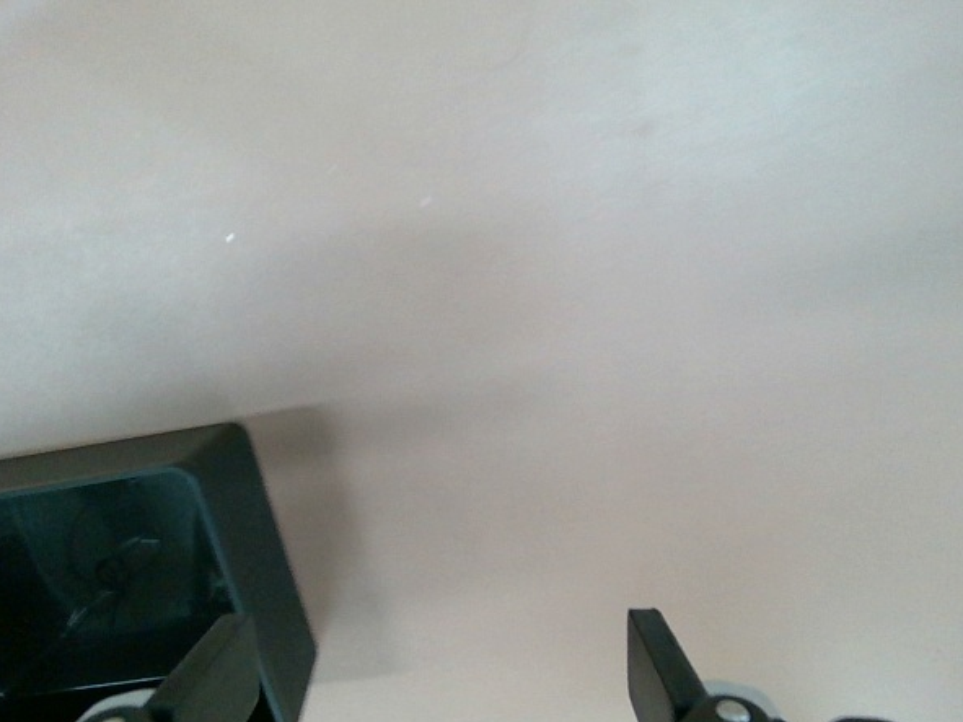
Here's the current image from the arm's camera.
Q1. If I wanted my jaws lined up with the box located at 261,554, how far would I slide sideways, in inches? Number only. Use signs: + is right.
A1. -5.7

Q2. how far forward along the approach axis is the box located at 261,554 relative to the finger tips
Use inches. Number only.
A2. 10.9

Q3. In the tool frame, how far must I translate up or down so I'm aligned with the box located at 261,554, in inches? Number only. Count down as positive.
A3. 3.5

